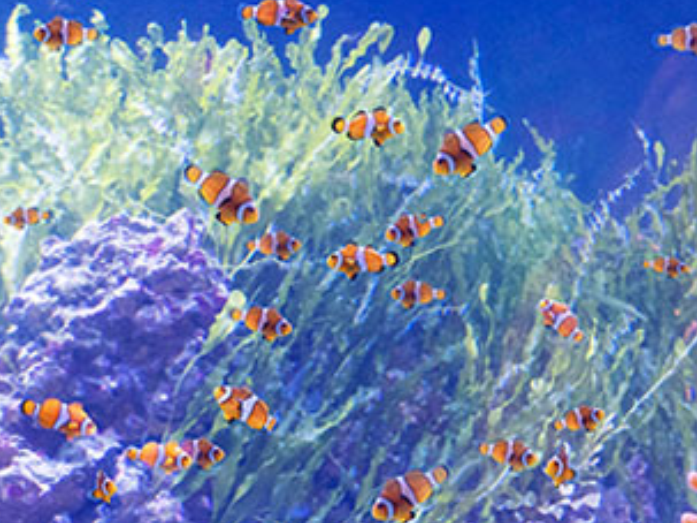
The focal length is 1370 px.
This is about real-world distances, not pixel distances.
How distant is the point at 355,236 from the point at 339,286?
138 millimetres

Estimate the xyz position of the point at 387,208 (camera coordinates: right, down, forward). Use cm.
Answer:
(10, -12, 321)

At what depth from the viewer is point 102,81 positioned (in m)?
3.04

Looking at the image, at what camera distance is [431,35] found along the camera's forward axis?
11.1 feet

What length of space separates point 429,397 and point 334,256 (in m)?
0.37

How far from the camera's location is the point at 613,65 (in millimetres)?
3350

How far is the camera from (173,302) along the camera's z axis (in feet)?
9.48

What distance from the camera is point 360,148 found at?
318 centimetres

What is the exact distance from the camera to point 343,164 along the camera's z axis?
3.17 m

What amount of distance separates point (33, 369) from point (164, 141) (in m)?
0.58

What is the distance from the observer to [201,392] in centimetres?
297

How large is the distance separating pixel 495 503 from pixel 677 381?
55 cm

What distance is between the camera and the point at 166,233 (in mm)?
2929

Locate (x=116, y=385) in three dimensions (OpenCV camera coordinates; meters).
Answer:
(-0.45, 0.25, 2.86)

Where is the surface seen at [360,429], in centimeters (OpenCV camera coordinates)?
(3, 37, 303)

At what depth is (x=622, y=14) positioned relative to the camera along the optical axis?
3455 mm

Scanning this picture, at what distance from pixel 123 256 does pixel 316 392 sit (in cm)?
51

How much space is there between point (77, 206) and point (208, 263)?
0.28 metres
